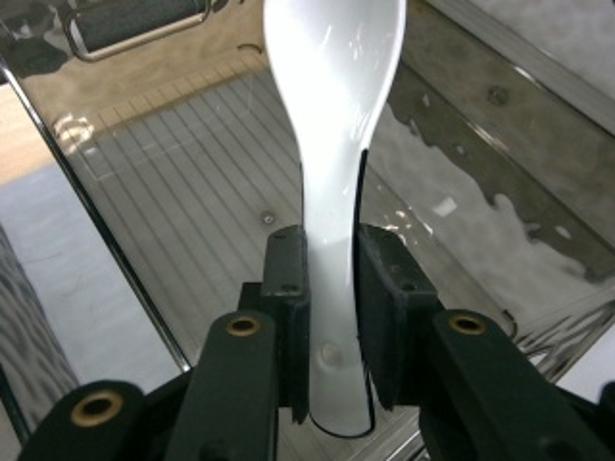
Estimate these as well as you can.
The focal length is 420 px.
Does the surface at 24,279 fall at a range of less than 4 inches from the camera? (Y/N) N
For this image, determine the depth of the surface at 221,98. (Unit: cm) Close to 27.1 centimetres.
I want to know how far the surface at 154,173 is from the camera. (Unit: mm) Depth: 237 millimetres.
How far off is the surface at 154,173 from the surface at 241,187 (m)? They're about 0.050 metres apart.
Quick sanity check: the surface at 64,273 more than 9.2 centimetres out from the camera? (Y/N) Y
